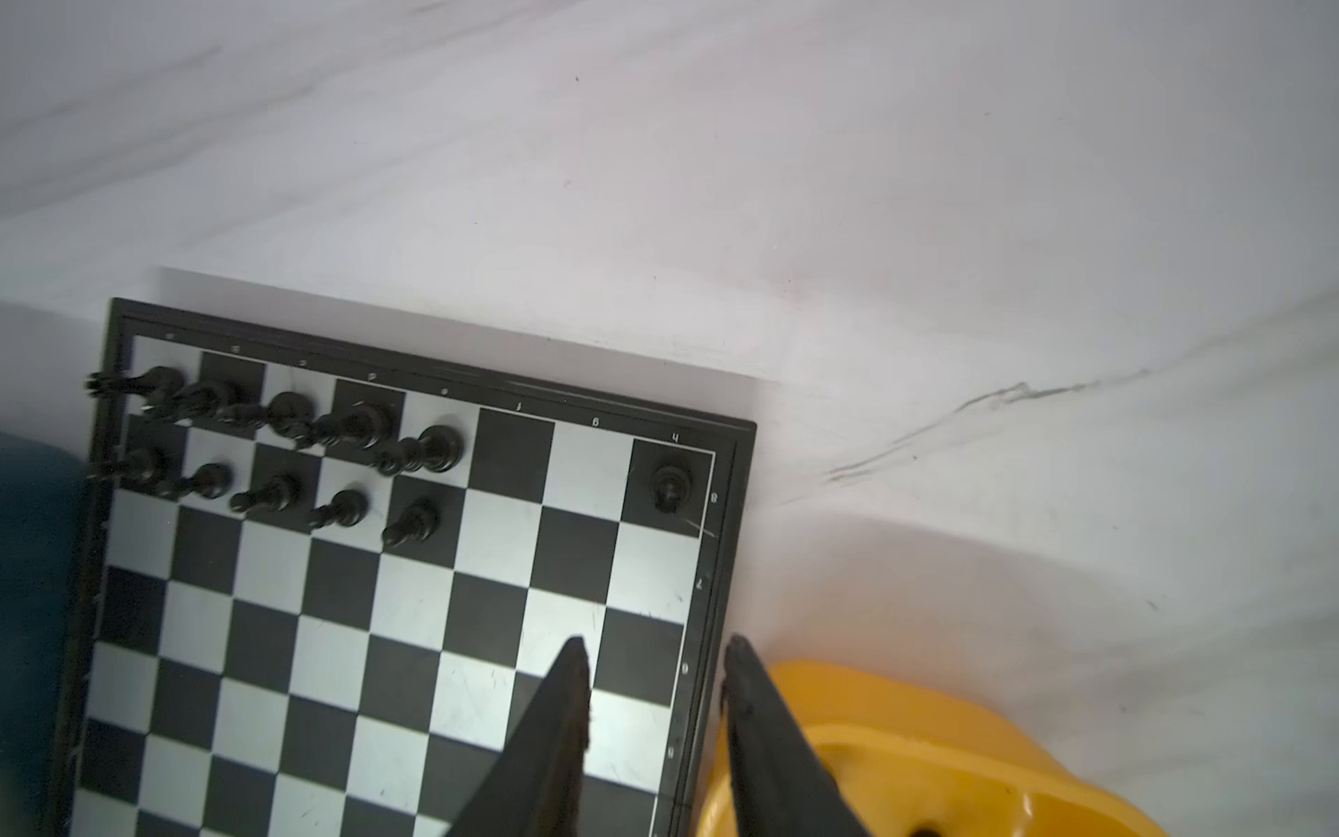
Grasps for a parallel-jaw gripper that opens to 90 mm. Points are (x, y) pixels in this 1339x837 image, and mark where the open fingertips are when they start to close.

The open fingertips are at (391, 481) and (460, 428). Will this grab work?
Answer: Yes

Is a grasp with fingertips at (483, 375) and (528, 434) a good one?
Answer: No

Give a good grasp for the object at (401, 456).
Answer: [[404, 425], [450, 490]]

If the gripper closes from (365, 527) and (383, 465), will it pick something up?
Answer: No

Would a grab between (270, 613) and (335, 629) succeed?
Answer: No

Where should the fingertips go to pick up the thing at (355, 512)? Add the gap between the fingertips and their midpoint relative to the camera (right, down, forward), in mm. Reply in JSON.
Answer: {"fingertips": [[312, 500], [378, 517]], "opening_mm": 33, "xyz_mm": [-139, 48, 212]}

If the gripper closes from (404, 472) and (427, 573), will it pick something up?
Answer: No

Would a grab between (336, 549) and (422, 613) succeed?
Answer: No

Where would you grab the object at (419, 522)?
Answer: [[370, 536], [461, 513]]

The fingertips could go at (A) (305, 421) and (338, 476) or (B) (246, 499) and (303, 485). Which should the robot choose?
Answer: B

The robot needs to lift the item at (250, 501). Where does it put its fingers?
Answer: [[262, 456], [290, 531]]

